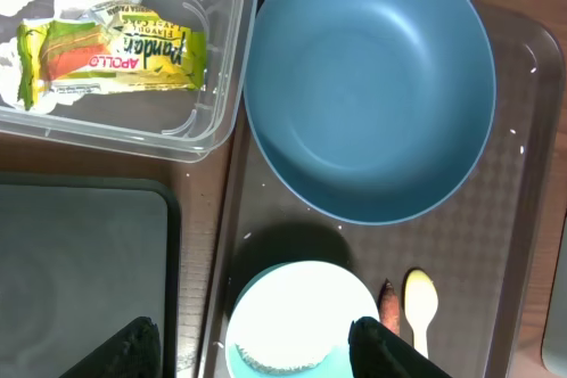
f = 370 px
**Question:** Within 2 in, is the end effector aimed at the blue plate at pixel [369, 80]?
**Answer:** Nope

**Question:** Would moving the gripper 20 in in its pointing direction leave it still before the blue plate at pixel [369, 80]?
**Answer:** Nope

